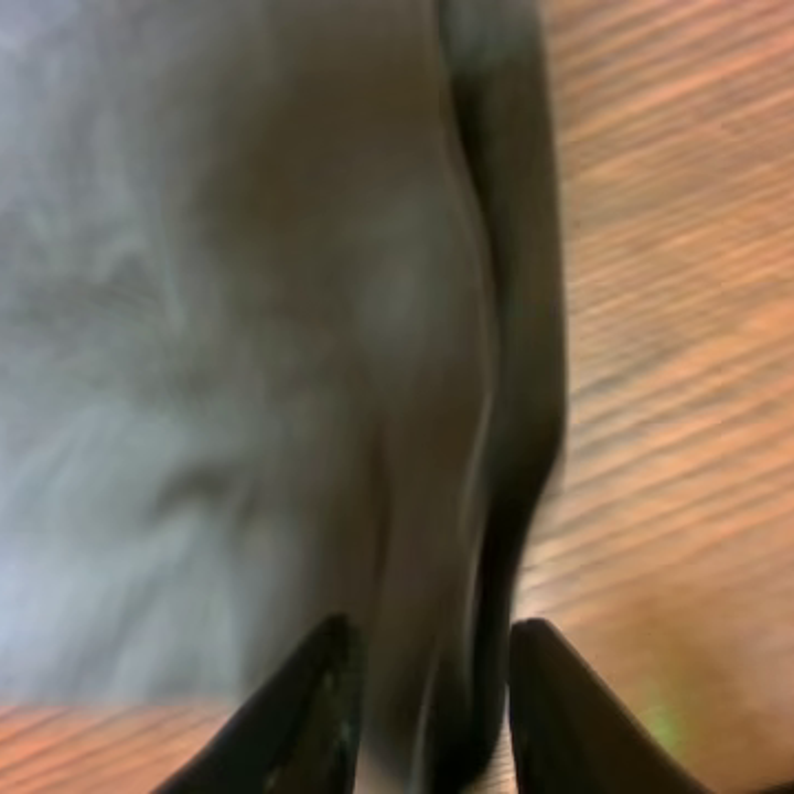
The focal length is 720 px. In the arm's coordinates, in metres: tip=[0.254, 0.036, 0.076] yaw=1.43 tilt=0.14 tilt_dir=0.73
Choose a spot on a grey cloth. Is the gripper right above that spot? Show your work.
Grey cloth: pixel (126, 329)
Going straight down, the gripper lands at: (394, 361)
Gap right in the image ~ -0.058 m
Gap up in the image ~ 0.012 m
Image right, in the arm's axes = (cos(yaw), sin(yaw)) = (cos(1.43), sin(1.43)) = (0.140, 0.990)
Image up, in the arm's axes = (-sin(yaw), cos(yaw)) = (-0.990, 0.140)
Move = gap right * image right + gap up * image up = -0.058 * (0.140, 0.990) + 0.012 * (-0.990, 0.140) = (-0.020, -0.056) m
Target = tip + move = (0.254, 0.036) + (-0.020, -0.056) = (0.234, -0.020) m
Length of the move = sqrt((-0.020)**2 + (-0.056)**2) = 0.059 m
Lined up (within 0.02 m)? 0.059 >= 0.02, so no
